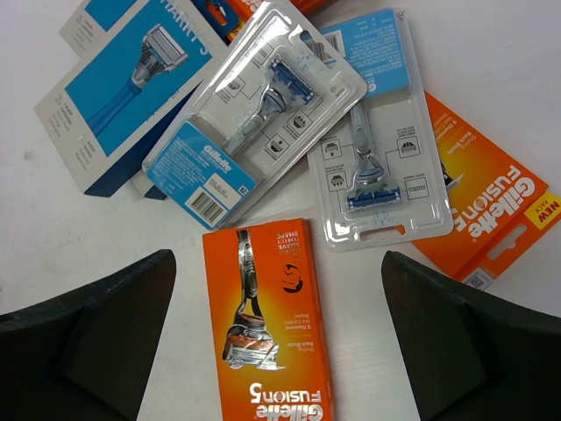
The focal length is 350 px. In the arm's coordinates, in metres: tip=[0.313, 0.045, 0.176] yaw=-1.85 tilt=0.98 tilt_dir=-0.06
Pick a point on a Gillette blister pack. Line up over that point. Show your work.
Gillette blister pack: at (374, 166)
Going straight down, the gripper lands at: (329, 244)
Offset right in the picture ~ 0.038 m
Offset up in the picture ~ 0.063 m
Picture right, in the arm's axes = (cos(yaw), sin(yaw)) = (cos(-1.85), sin(-1.85)) = (-0.276, -0.961)
Picture up, in the arm's axes = (-sin(yaw), cos(yaw)) = (0.961, -0.276)
Move = offset right * picture right + offset up * picture up = 0.038 * (-0.276, -0.961) + 0.063 * (0.961, -0.276) = (0.050, -0.054) m
New position = tip + move = (0.313, 0.045) + (0.050, -0.054) = (0.363, -0.009) m
Length of the move = sqrt(0.050**2 + (-0.054)**2) = 0.074 m
Lined up already (within 0.02 m)? 0.074 >= 0.02, so no
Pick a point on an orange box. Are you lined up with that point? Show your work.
Orange box: at (264, 294)
Going straight down, the gripper lands at: (329, 244)
Offset right in the picture ~ -0.058 m
Offset up in the picture ~ -0.045 m
Picture right, in the arm's axes = (cos(yaw), sin(yaw)) = (cos(-1.85), sin(-1.85)) = (-0.276, -0.961)
Picture up, in the arm's axes = (-sin(yaw), cos(yaw)) = (0.961, -0.276)
Move = offset right * picture right + offset up * picture up = -0.058 * (-0.276, -0.961) + (-0.045) * (0.961, -0.276) = (-0.027, 0.068) m
New position = tip + move = (0.313, 0.045) + (-0.027, 0.068) = (0.286, 0.113) m
Length of the move = sqrt((-0.027)**2 + 0.068**2) = 0.073 m
Lined up (within 0.02 m)? 0.073 >= 0.02, so no
